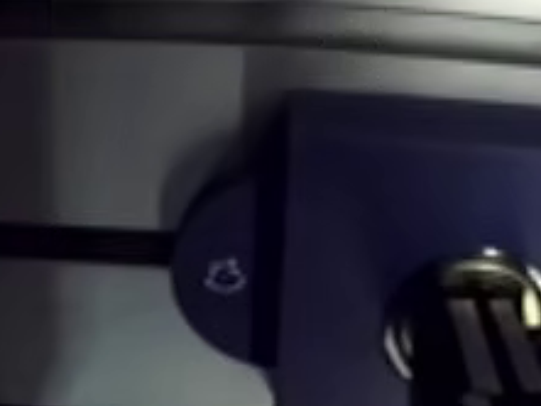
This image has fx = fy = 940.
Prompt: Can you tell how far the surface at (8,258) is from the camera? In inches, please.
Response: 8.0 in

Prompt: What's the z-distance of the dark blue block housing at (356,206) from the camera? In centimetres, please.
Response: 16.7 cm

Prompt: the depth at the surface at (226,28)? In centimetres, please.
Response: 18.3 cm

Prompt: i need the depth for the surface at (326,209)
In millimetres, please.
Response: 167 mm

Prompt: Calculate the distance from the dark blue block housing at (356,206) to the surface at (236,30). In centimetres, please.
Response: 4.4 cm

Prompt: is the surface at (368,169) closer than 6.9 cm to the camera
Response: No

